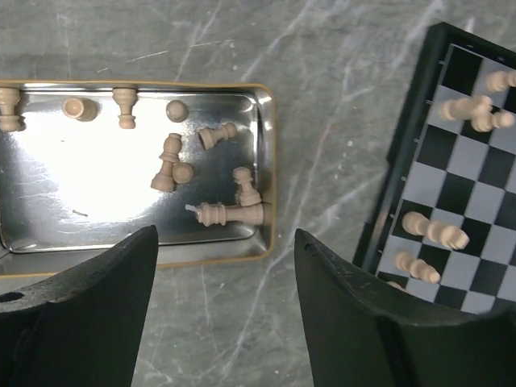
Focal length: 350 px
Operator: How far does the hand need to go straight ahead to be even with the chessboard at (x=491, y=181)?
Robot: Approx. 11.8 cm
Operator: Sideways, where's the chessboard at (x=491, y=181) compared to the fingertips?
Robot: Right by 22.1 cm
